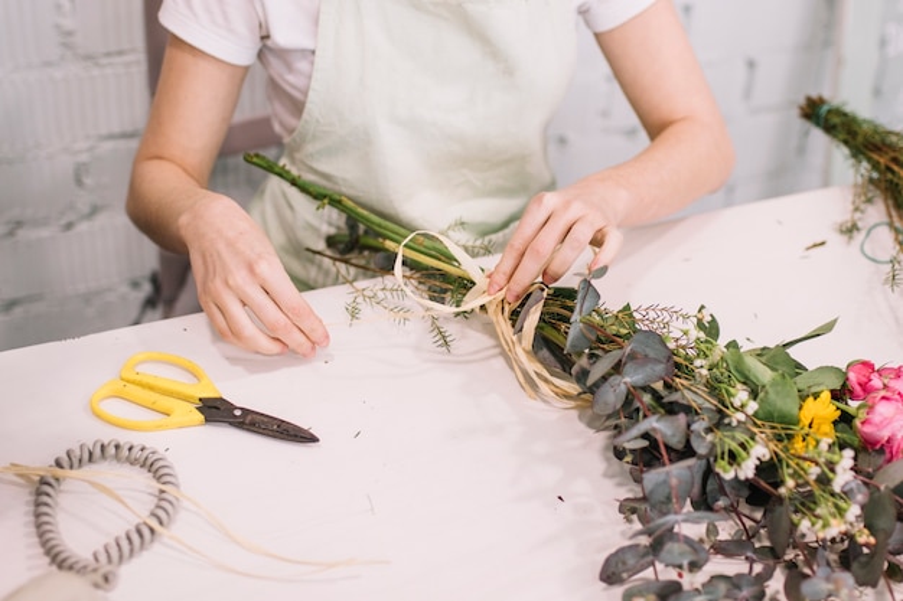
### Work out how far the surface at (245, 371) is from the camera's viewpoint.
approx. 125.3 centimeters

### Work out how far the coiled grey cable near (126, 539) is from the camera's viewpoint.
approx. 107.2 centimeters

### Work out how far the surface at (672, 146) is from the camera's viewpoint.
approx. 152.8 centimeters

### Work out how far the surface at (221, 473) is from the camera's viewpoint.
approx. 114.4 centimeters

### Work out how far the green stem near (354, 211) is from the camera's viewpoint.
approx. 142.3 centimeters

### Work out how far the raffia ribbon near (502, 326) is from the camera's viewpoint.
approx. 126.1 centimeters

